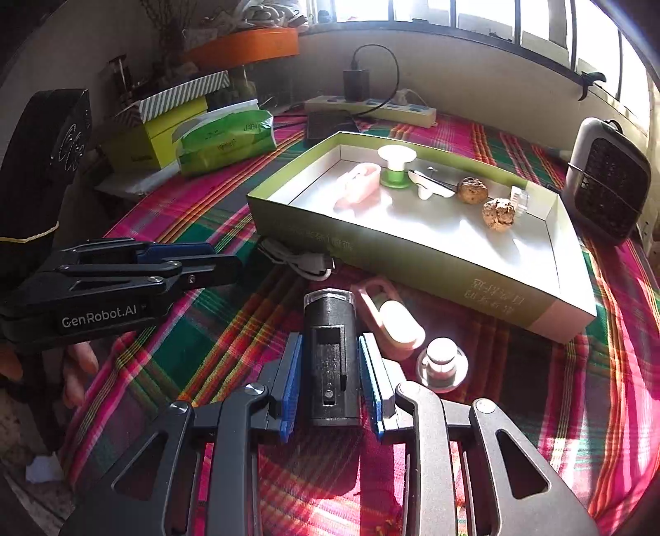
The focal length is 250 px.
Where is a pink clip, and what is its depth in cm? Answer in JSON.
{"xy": [399, 335], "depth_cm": 11.0}
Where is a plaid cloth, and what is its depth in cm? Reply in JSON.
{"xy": [338, 471], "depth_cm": 9.0}
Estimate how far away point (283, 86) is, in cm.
49.4
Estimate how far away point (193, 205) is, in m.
0.24
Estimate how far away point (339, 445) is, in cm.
9.9
